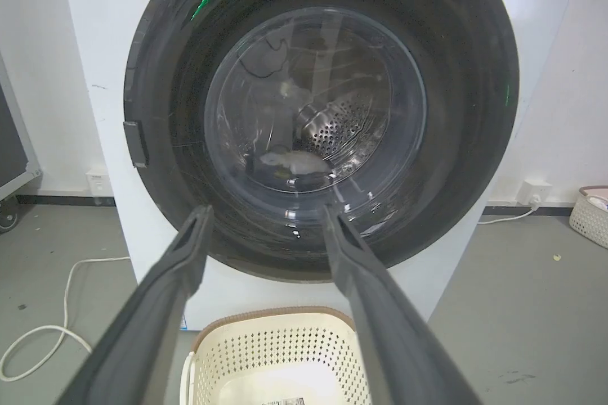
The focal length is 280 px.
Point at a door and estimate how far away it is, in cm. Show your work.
Location: (474, 112)
Edge pixels: (126, 141), (508, 141)
Size in pixels = 508 - 126 = 382 px
Physical size ≈ 48.9 cm
Distance from the camera = focal length × physical size / size in pixels = 280 × 48.9 / 382 = 35.8 cm
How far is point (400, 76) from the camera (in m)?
0.366
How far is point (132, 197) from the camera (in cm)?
43.9
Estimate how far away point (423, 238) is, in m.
0.414
